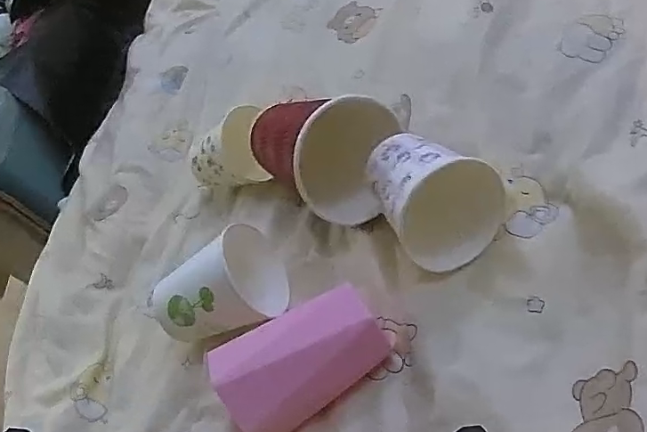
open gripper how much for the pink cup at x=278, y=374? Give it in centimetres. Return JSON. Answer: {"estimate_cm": 5.8}
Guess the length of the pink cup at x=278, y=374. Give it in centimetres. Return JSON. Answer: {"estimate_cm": 9.5}
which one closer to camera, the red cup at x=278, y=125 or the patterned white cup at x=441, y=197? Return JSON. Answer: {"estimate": "patterned white cup"}
